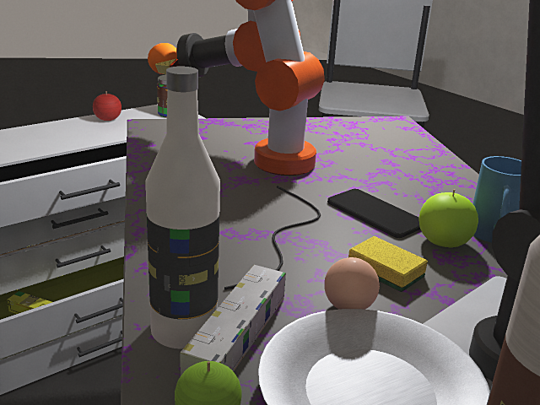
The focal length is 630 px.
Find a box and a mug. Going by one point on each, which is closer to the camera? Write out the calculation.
Box: pixel (237, 320), depth ≈ 68.0 cm
Mug: pixel (496, 192), depth ≈ 92.0 cm
Compare the depths: 68.0 < 92.0
Closer to the camera: box
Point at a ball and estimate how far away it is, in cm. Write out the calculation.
Position in the image: (351, 283)
Opposite edges: (324, 283), (378, 283)
Span in the image = 378 - 324 = 54 px
Real span ≈ 6.4 cm
Distance = focal length × real span / span in the image = 630 × 6.4 / 54 = 74.7 cm
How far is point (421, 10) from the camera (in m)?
2.672
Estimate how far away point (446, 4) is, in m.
4.392
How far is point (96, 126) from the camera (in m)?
1.771
